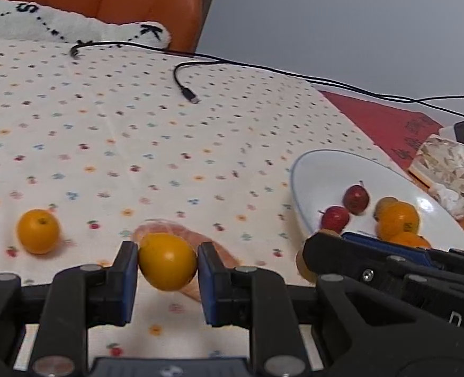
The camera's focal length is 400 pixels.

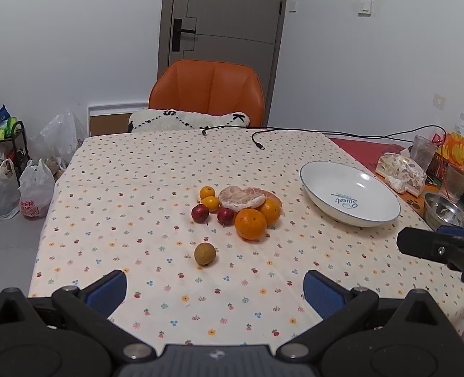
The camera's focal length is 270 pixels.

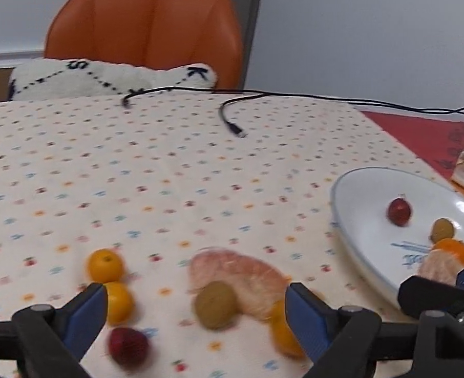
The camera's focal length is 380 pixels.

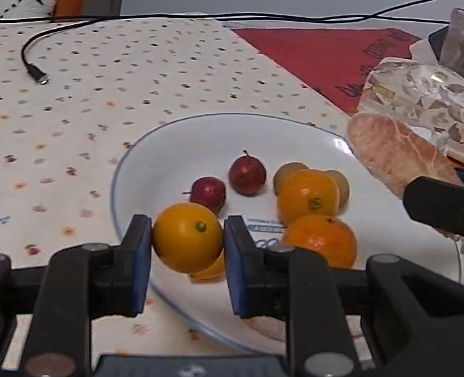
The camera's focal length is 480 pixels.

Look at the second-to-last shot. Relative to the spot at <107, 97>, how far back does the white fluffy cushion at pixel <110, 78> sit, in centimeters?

29.4 centimetres more distance.

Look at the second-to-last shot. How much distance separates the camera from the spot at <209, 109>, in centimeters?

Looks like 52.3 centimetres.

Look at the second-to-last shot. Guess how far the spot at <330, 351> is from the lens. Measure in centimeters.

It's about 7.9 centimetres away.

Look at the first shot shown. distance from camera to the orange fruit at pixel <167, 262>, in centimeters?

14.8 centimetres from the camera.

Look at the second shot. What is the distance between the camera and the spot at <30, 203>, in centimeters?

Looks like 125.5 centimetres.

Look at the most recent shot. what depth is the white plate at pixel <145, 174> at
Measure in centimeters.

The white plate at pixel <145, 174> sits about 27.5 centimetres away.

